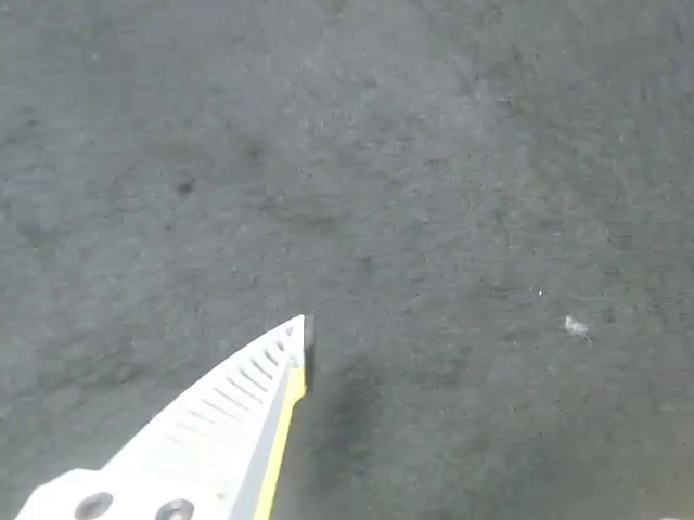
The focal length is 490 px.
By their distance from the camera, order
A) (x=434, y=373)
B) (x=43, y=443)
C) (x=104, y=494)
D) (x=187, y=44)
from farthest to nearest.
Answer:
1. (x=187, y=44)
2. (x=434, y=373)
3. (x=43, y=443)
4. (x=104, y=494)

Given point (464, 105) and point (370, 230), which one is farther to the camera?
point (464, 105)

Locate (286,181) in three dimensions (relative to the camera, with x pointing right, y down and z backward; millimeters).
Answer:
(-17, -26, -172)

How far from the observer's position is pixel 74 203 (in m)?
0.158

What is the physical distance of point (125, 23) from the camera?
0.592 ft

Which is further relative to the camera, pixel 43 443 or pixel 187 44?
pixel 187 44

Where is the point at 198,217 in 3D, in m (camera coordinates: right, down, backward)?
(-0.045, -0.012, -0.163)

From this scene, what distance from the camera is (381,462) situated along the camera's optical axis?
0.150 metres

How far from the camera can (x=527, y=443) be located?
6.25 inches

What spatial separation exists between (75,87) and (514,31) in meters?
0.174

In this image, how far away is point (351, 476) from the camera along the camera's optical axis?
0.148m

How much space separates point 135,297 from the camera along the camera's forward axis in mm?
153

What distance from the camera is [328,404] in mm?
152

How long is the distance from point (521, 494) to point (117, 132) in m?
0.176

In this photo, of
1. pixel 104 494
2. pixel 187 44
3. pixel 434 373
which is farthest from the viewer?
pixel 187 44

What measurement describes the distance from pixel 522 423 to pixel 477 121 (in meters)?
0.111

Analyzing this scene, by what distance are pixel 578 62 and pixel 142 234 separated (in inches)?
7.44

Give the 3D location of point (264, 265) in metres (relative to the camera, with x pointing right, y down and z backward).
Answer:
(-0.024, 0.004, -0.162)

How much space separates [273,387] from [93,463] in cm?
7.4

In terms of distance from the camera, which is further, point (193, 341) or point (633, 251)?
point (633, 251)

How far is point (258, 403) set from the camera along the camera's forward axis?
9.9cm

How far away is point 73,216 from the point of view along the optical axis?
0.515ft

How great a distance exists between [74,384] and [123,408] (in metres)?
0.016
